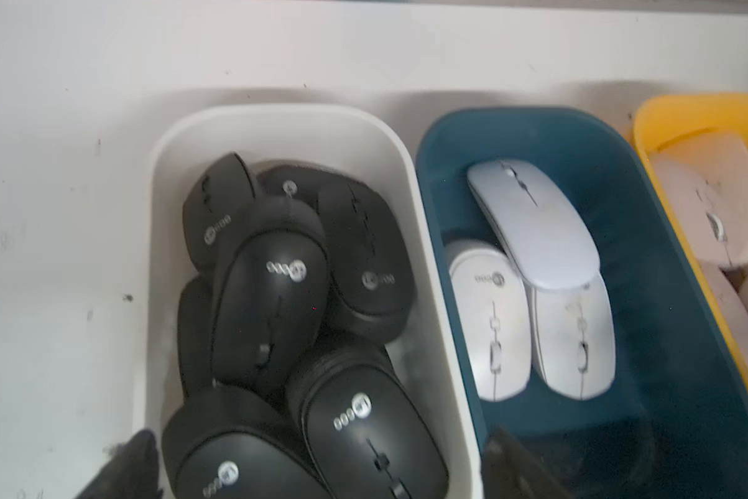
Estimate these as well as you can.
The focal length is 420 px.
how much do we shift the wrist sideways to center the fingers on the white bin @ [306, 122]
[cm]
left 0.8 centimetres

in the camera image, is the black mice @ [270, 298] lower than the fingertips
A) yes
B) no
B) no

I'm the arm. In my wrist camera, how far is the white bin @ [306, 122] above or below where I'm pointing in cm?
up 0.9 centimetres

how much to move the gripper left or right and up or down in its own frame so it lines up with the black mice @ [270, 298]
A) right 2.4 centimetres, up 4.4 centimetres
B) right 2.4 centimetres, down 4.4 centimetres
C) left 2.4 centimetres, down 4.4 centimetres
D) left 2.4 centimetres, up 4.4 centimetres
C) left 2.4 centimetres, down 4.4 centimetres

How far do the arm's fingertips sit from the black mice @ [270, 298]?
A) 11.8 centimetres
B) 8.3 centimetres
A) 11.8 centimetres

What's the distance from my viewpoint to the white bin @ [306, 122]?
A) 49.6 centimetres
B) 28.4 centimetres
B) 28.4 centimetres

